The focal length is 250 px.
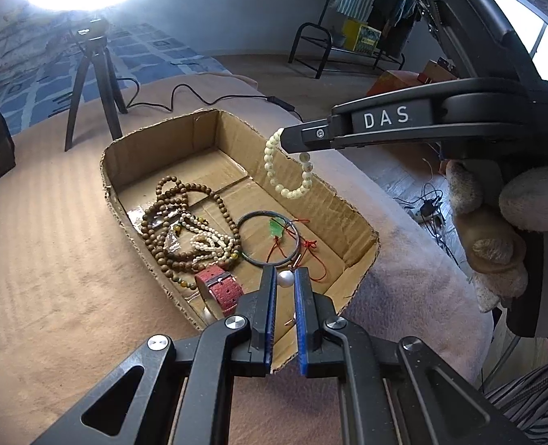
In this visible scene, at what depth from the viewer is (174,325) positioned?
19.3cm

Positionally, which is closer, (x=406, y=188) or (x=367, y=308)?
(x=367, y=308)

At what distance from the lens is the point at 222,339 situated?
0.07 m

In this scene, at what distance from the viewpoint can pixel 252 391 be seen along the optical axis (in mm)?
174

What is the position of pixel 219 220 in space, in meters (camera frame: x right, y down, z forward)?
(-0.059, -0.002, 0.264)

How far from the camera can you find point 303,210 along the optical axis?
0.28 m

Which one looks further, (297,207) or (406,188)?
(406,188)

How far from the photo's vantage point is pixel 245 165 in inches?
12.24

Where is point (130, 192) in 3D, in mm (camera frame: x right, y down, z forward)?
(-167, -33, 253)

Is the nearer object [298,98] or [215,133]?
[215,133]

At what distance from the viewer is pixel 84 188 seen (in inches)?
9.79

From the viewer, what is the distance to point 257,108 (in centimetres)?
45.0

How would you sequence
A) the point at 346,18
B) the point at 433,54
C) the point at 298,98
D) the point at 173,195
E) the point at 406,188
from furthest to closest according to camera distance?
the point at 433,54
the point at 346,18
the point at 298,98
the point at 406,188
the point at 173,195

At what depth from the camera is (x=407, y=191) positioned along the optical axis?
0.97 metres

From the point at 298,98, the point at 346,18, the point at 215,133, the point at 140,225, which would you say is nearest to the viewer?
the point at 140,225

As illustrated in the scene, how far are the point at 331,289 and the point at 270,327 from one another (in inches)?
6.66

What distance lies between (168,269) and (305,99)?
4.375ft

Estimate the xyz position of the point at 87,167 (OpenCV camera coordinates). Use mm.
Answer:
(-259, -71, 268)

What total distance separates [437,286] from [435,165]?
1.26 metres

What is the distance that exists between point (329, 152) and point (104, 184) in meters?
0.35

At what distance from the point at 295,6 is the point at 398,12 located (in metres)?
0.86

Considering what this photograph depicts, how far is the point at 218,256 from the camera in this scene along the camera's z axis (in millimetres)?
235

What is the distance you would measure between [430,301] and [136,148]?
1.322ft
